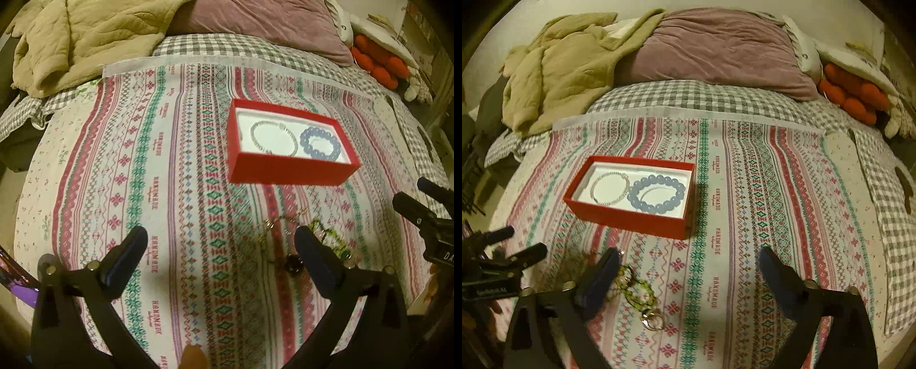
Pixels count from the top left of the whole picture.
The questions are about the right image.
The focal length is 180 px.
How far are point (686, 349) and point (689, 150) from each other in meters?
0.325

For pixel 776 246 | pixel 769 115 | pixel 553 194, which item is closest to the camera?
pixel 776 246

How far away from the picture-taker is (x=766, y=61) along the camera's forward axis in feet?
1.510

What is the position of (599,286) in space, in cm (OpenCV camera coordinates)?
(-4.8, 4.6, 7.6)

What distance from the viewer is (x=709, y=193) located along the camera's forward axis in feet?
0.915

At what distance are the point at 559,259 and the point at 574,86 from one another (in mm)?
596

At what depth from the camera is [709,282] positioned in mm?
196

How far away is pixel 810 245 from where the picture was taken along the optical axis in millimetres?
215

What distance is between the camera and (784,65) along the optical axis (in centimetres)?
46.0

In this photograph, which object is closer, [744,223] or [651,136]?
[744,223]

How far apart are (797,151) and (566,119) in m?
0.603

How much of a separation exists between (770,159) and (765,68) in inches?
17.90

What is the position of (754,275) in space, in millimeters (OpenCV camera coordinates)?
(82, 96, 196)

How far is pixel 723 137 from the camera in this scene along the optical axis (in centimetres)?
36.9

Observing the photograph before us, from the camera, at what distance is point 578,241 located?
0.223 m

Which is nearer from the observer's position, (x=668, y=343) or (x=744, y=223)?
(x=668, y=343)

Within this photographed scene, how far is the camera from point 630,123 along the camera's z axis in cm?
37.2
